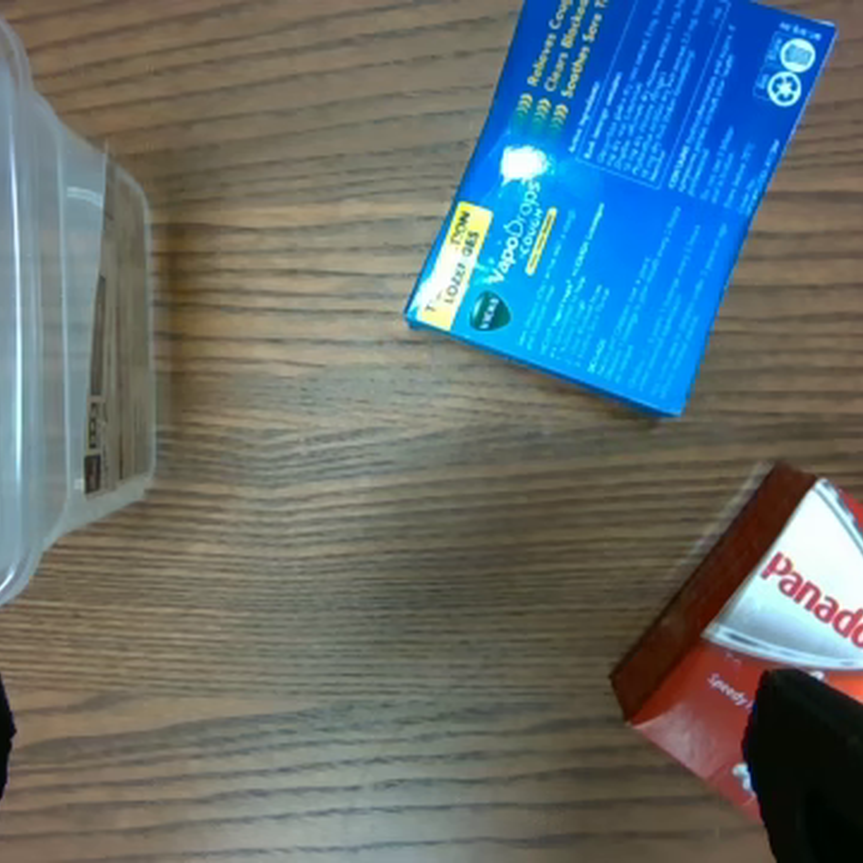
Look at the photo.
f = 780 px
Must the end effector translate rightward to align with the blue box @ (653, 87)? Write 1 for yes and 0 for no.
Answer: 1
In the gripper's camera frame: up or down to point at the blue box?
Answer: The gripper should go up.
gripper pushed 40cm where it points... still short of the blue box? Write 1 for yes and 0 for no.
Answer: 0
